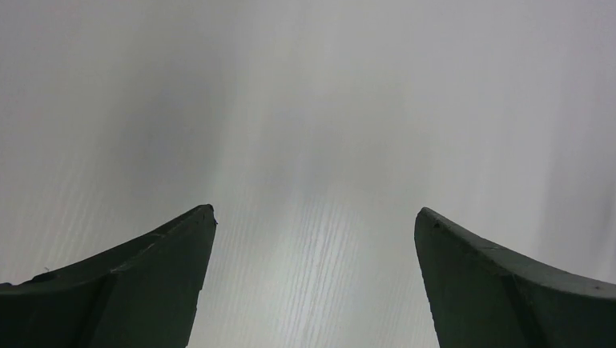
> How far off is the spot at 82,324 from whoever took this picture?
6.6 centimetres.
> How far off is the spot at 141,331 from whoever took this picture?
8.9 centimetres.
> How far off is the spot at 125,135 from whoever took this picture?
25.4 centimetres.
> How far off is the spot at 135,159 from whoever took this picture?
25.6 centimetres.
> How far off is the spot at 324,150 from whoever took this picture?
30.6 centimetres.
